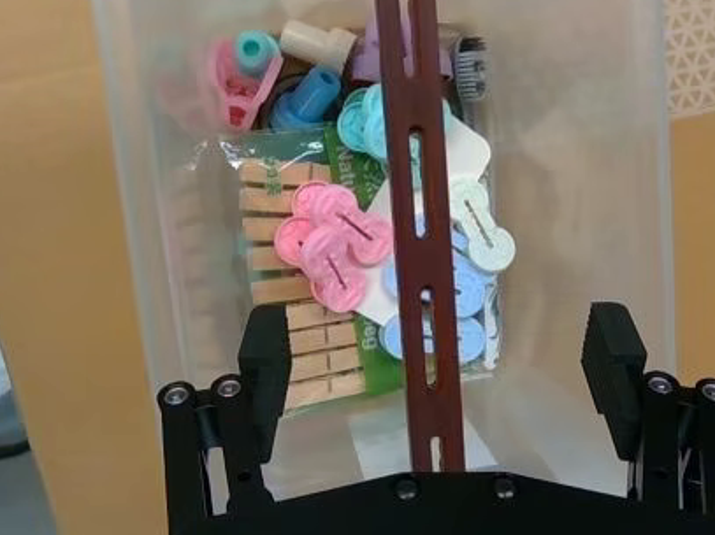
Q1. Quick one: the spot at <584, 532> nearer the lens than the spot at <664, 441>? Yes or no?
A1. yes

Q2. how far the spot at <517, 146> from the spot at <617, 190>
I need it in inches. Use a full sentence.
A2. The vector from the spot at <517, 146> to the spot at <617, 190> has a length of 3.9 in.

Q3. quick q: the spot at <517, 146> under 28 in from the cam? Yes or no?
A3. yes

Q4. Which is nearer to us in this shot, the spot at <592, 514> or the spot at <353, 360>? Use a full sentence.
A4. Comparing how far the spot at <592, 514> and the spot at <353, 360> are from the camera, the nearer is the spot at <592, 514>.

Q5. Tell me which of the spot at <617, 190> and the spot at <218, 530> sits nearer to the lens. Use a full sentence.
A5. Of the spot at <617, 190> and the spot at <218, 530>, the shallower in depth is the spot at <218, 530>.

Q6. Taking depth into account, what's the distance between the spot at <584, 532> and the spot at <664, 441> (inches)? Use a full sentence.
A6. The real-world distance between the spot at <584, 532> and the spot at <664, 441> is approximately 1.6 in.

